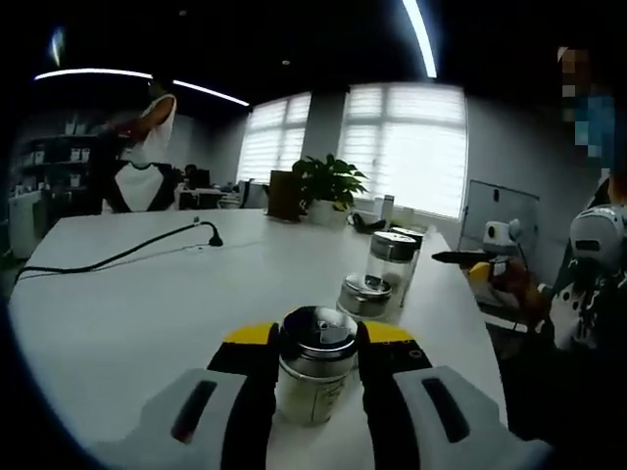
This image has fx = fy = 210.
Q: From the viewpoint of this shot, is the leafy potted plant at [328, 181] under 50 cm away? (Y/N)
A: N
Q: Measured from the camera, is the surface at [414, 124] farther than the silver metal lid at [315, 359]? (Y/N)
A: Y
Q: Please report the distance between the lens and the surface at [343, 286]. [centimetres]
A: 17.4 cm
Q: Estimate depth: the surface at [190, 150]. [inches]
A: 163.9 in
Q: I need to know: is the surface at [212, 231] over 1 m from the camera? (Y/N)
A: N
